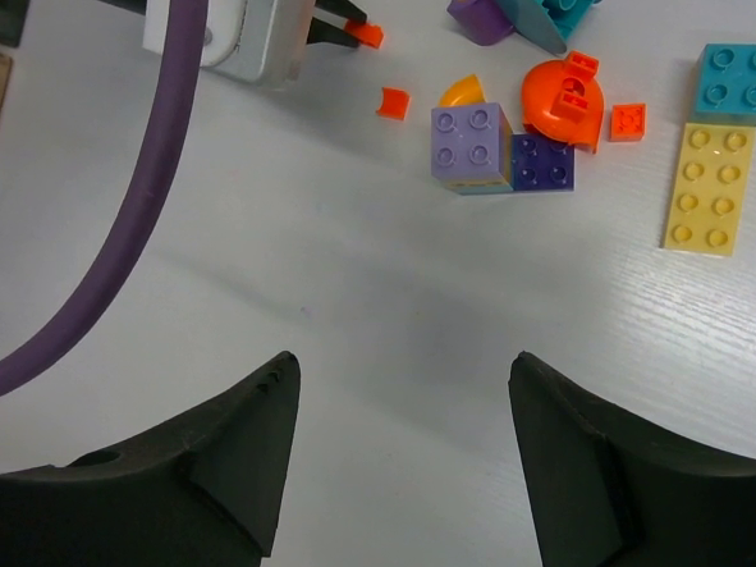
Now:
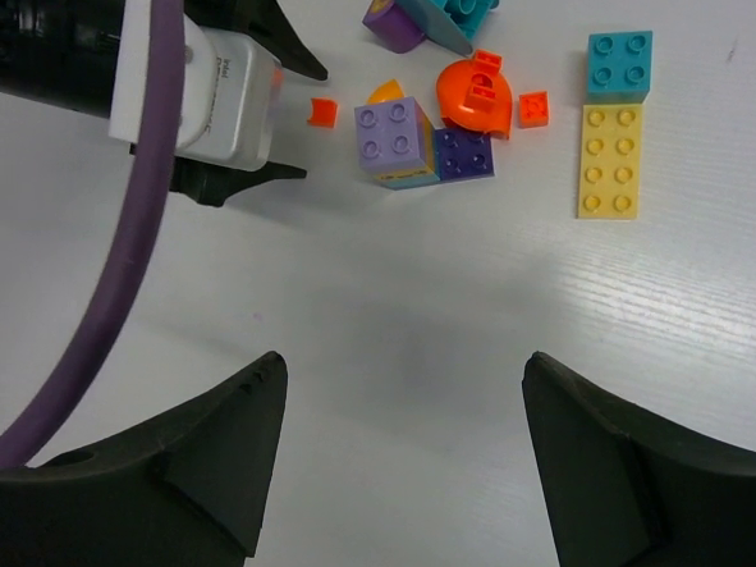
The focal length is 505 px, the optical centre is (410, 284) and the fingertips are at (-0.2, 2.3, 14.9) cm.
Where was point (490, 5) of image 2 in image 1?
[593, 0]
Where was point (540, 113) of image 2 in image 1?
[635, 127]
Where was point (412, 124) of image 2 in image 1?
[494, 134]
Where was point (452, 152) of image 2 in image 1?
[529, 162]
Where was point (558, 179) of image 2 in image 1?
[645, 202]
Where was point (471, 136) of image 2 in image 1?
[553, 146]
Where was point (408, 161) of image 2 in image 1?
[485, 173]
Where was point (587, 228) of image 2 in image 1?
[671, 259]
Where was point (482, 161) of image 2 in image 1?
[563, 175]
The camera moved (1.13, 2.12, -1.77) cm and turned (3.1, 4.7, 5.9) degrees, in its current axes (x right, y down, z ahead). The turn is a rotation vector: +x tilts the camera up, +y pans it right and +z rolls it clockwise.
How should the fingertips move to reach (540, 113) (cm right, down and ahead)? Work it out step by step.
Same point in image 1: (635, 127)
Lens distortion: small
With the camera's turn undone = (635, 127) rotated by (-3.1, -4.7, -5.9) degrees = (569, 142)
Shift in x = 569 - 540 = 29 px
Pixels from centre = 569 - 410 = 159 px
Depth = (focal length × move right - pixels from centre × move ahead) / shift = (505 × 1.13 - 159 × (-1.77)) / 29 = (570.65 - (-281.43)) / 29 = 852.08 / 29 = 29.4 cm
Right of the camera = (x - centre x) × depth / focal length = (540 - 410) × 29.4 / 505 = 7.6 cm
Down from the camera = (y - centre y) × depth / focal length = (113 - 284) × 29.4 / 505 = -10.0 cm
From the fingertips = (right, down, depth) - fingertips = (7.6, -10.0, 29.4) - (-0.2, 2.3, 14.9) = (7.8, -12.3, 14.5) cm
If I closed now, would that point be between the fingertips? no
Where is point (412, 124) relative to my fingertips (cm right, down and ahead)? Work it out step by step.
Same point in image 1: (494, 134)
Lens distortion: small
With the camera's turn undone = (494, 134) rotated by (-3.1, -4.7, -5.9) degrees = (437, 159)
Shift in y = 159 - 124 = 35 px
Pixels from centre = 159 - 284 = -125 px
Depth = (focal length × move down - pixels from centre × move ahead) / shift = (505 × 2.12 - (-125) × (-1.77)) / 35 = (1070.6 - 221.25) / 35 = 849.35 / 35 = 24.3 cm
Right of the camera = (x - centre x) × depth / focal length = (412 - 410) × 24.3 / 505 = 0.1 cm
Down from the camera = (y - centre y) × depth / focal length = (124 - 284) × 24.3 / 505 = -7.7 cm
From the fingertips = (right, down, depth) - fingertips = (0.1, -7.7, 24.3) - (-0.2, 2.3, 14.9) = (0.3, -10.0, 9.4) cm
If I closed now, would that point be between the fingertips? no
